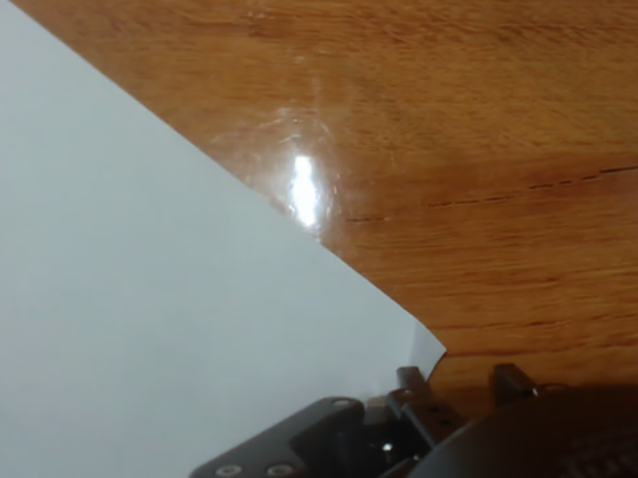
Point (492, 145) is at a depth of 25.7 cm.
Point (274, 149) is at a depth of 26.2 cm.
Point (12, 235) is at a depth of 26.5 cm.
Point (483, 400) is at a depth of 24.8 cm.
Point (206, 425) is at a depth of 25.4 cm.
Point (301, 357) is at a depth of 25.4 cm.
